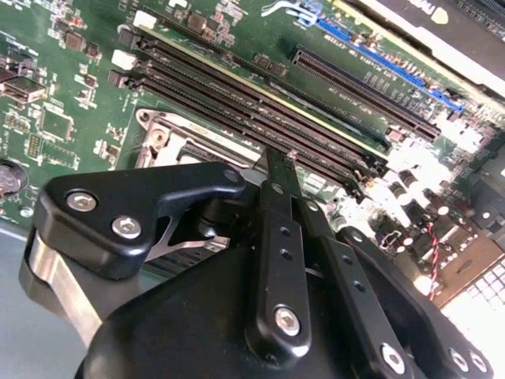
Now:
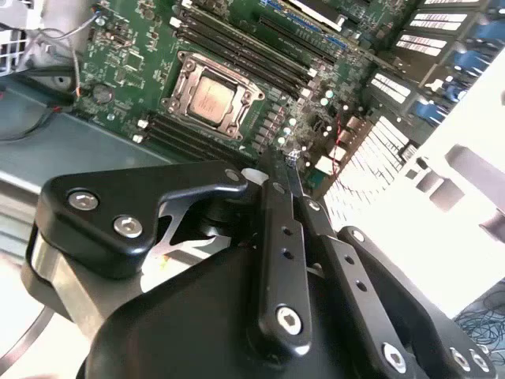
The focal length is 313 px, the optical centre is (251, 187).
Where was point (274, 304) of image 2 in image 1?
on the gripper
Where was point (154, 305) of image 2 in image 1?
on the gripper
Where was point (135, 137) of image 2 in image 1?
hidden
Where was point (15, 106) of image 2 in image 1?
out of view
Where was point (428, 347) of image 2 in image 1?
on the gripper
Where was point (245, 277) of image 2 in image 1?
on the gripper
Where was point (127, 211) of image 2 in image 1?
on the gripper
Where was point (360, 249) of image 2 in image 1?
on the gripper
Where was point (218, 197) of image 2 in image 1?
on the gripper
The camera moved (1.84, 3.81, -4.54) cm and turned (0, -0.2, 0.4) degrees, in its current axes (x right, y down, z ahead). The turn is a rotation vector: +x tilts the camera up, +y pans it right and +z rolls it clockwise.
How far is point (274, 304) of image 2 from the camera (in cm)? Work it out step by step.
Match in image 1: it moves with the camera, so can't triangulate
Depth by eye ≈ 6.5 cm
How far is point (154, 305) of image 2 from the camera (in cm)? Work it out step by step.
Match in image 1: it moves with the camera, so can't triangulate
Depth by eye ≈ 6.1 cm
